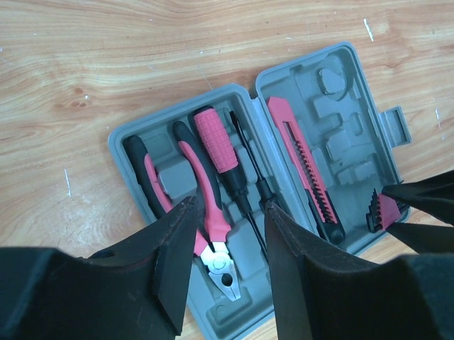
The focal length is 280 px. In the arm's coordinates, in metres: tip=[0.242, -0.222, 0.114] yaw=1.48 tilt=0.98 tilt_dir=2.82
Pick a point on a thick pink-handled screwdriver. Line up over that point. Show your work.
Thick pink-handled screwdriver: at (213, 134)
Where the gripper would land: (193, 199)
Error right in the image: about 0.010 m
Error up in the image: about 0.054 m
Image right, in the arm's axes = (cos(yaw), sin(yaw)) = (cos(1.48), sin(1.48)) = (0.091, 0.996)
Image up, in the arm's axes = (-sin(yaw), cos(yaw)) = (-0.996, 0.091)
Move = error right * image right + error up * image up = 0.010 * (0.091, 0.996) + 0.054 * (-0.996, 0.091) = (-0.053, 0.015) m
Target = tip + move = (0.242, -0.222) + (-0.053, 0.015) = (0.189, -0.207) m
Length of the move = sqrt((-0.053)^2 + 0.015^2) = 0.055 m
Lined up before the move (within 0.02 m)? 0.055 >= 0.02, so no
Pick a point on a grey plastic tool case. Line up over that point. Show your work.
Grey plastic tool case: at (350, 138)
Where the gripper would land: (193, 199)
Error right in the image: about 0.163 m
Error up in the image: about 0.067 m
Image right, in the arm's axes = (cos(yaw), sin(yaw)) = (cos(1.48), sin(1.48)) = (0.091, 0.996)
Image up, in the arm's axes = (-sin(yaw), cos(yaw)) = (-0.996, 0.091)
Move = error right * image right + error up * image up = 0.163 * (0.091, 0.996) + 0.067 * (-0.996, 0.091) = (-0.052, 0.168) m
Target = tip + move = (0.242, -0.222) + (-0.052, 0.168) = (0.190, -0.054) m
Length of the move = sqrt((-0.052)^2 + 0.168^2) = 0.176 m
Lined up before the move (within 0.02 m)? 0.176 >= 0.02, so no
